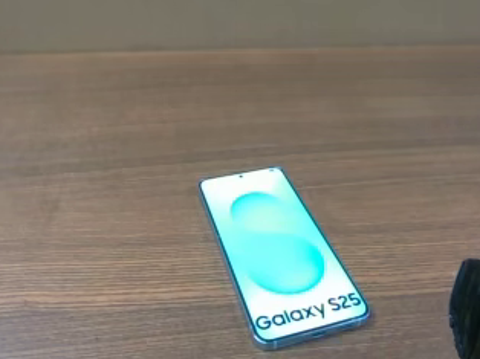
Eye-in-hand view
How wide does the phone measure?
To fit around the phone, the fingers should spread 6.8 cm.
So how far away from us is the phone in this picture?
From the look of it, the phone is 28.5 cm from the camera.
